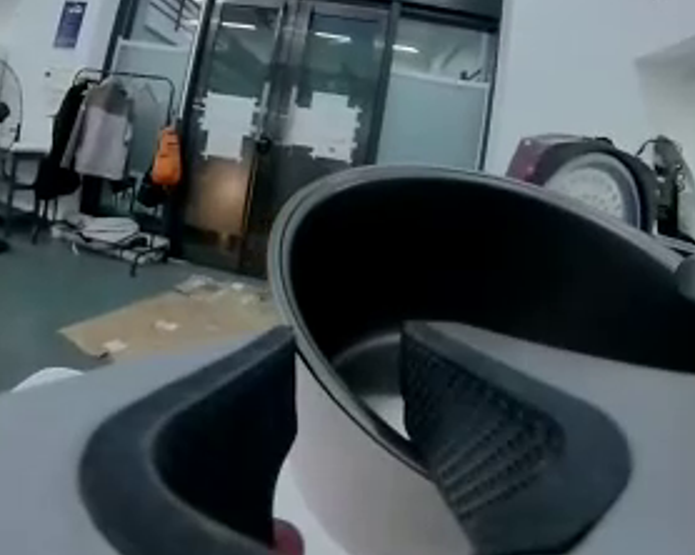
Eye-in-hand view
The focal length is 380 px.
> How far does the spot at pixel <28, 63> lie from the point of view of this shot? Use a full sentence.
The spot at pixel <28, 63> lies at roughly 2.43 meters from the camera.
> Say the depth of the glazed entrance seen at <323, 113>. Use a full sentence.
The glazed entrance seen at <323, 113> appears at a camera distance of 2.80 meters.
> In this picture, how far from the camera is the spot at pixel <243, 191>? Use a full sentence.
The camera is separated from the spot at pixel <243, 191> by 3.01 meters.
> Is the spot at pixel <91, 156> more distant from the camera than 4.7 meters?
No.
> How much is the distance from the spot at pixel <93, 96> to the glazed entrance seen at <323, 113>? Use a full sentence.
The real-world distance between the spot at pixel <93, 96> and the glazed entrance seen at <323, 113> is approximately 1.85 meters.
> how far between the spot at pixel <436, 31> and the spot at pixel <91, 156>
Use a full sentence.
Going straight from the spot at pixel <436, 31> to the spot at pixel <91, 156> covers 3.00 meters.
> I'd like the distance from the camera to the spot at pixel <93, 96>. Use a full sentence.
From the lens, the spot at pixel <93, 96> is about 2.32 meters away.
